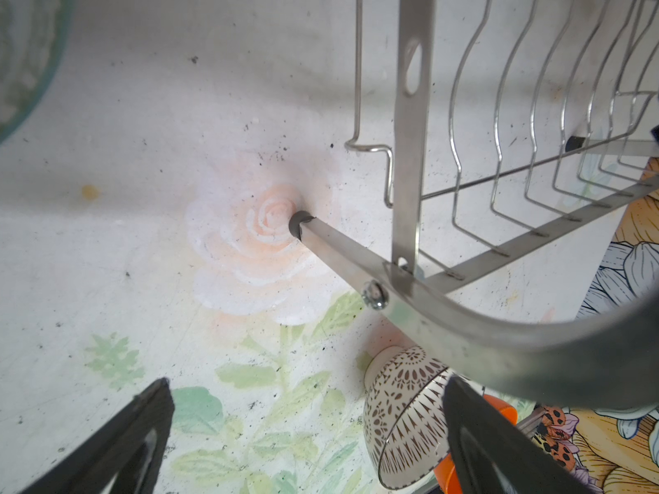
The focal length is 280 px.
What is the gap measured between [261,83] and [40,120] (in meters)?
0.09

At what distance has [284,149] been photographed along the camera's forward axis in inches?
5.80

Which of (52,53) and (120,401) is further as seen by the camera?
(120,401)

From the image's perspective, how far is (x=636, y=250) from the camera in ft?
1.67

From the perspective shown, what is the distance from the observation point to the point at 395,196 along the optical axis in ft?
0.30

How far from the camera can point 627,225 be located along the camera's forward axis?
1.689ft

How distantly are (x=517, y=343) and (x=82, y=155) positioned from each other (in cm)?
15.5

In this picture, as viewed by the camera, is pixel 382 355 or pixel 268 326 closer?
pixel 268 326

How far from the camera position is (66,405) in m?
0.13

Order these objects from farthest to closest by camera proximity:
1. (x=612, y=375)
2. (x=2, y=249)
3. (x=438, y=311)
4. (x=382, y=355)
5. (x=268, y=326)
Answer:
(x=382, y=355)
(x=268, y=326)
(x=2, y=249)
(x=438, y=311)
(x=612, y=375)

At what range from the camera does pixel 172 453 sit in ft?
0.58

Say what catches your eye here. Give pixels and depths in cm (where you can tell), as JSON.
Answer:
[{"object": "steel dish rack", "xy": [411, 171], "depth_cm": 8.7}, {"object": "black-and-white lattice bowl", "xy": [407, 415]}]

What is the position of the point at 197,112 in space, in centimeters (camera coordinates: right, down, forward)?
(-6.0, -5.7, 12.1)

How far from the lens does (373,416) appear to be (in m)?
0.21

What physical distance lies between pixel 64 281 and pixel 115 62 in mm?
90

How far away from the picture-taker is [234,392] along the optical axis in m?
0.19

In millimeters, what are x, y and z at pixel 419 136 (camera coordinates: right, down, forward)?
(26, -30, 82)

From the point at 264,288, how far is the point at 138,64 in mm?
120
